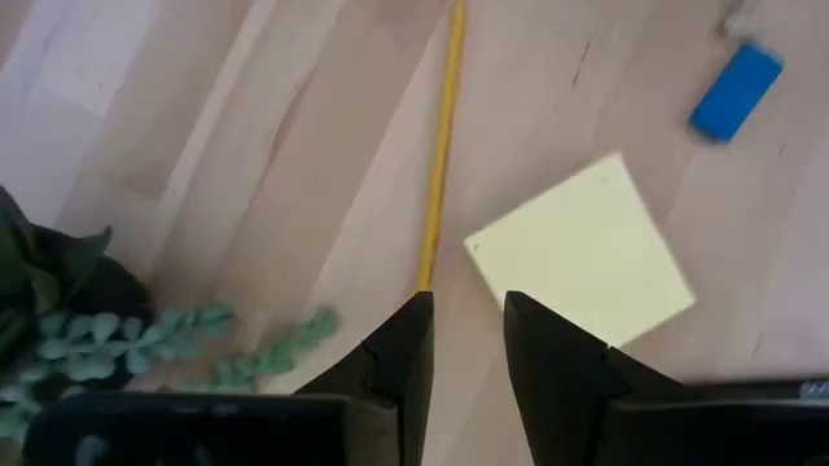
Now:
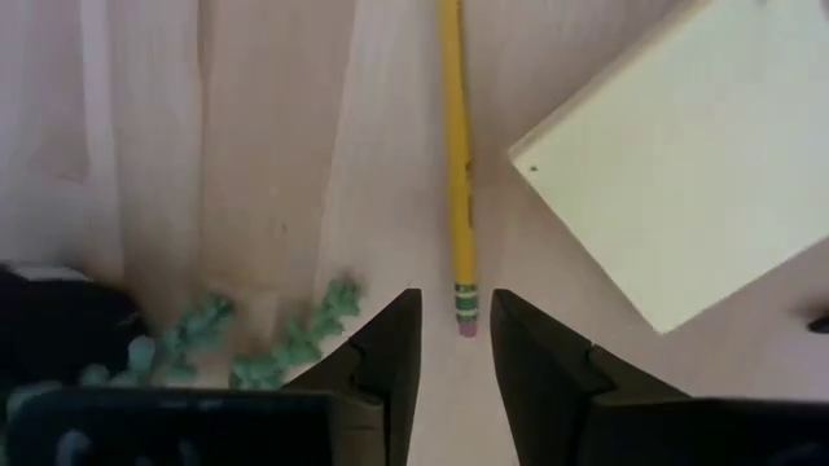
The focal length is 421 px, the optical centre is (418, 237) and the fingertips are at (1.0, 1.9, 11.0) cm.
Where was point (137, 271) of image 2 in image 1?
[165, 276]
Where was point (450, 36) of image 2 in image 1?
[437, 165]
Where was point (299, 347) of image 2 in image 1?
[280, 354]
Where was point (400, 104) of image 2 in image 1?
[398, 198]
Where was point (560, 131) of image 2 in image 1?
[495, 227]
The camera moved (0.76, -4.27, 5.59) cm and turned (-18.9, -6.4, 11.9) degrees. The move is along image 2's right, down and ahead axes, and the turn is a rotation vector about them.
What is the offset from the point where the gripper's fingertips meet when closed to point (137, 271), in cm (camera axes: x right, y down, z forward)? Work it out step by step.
Match in image 1: (165, 276)
Lens distortion: small
With the camera's turn undone = (165, 276) rotated by (18.9, 6.4, -11.9) degrees = (223, 183)
Disparity in y = 183 - 271 = -88 px
Pixels from centre = 183 - 237 = -54 px
Depth = (focal length * move down - pixels from centre * move ahead) / disparity = (421 * (-4.27) - (-54) * 5.59) / (-88) = (-1797.67 - (-301.86)) / (-88) = -1495.81 / (-88) = 17.0 cm
Right of the camera: about -11.5 cm
Down from the camera: about 1.4 cm
From the fingertips = (right, down, depth) - fingertips = (-11.5, 1.4, 17.0) - (1.0, 1.9, 11.0) = (-12.5, -0.5, 6.0) cm
Would closing now pinch that exact spot? no
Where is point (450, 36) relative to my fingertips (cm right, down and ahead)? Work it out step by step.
Match in image 1: (437, 165)
Lens distortion: small
With the camera's turn undone = (437, 165) rotated by (18.9, 6.4, -11.9) degrees = (457, -1)
Disparity in y = -1 - 36 = -37 px
Pixels from centre = -1 - 237 = -238 px
Depth = (focal length * move down - pixels from centre * move ahead) / disparity = (421 * (-4.27) - (-238) * 5.59) / (-37) = (-1797.67 - (-1330.42)) / (-37) = -467.25 / (-37) = 12.6 cm
Right of the camera = (x - centre x) * depth / focal length = (450 - 418) * 12.6 / 421 = 1.0 cm
Down from the camera = (y - centre y) * depth / focal length = (36 - 237) * 12.6 / 421 = -6.0 cm
From the fingertips = (right, down, depth) - fingertips = (1.0, -6.0, 12.6) - (1.0, 1.9, 11.0) = (0.0, -7.9, 1.6) cm
Would closing now pinch that exact spot? no
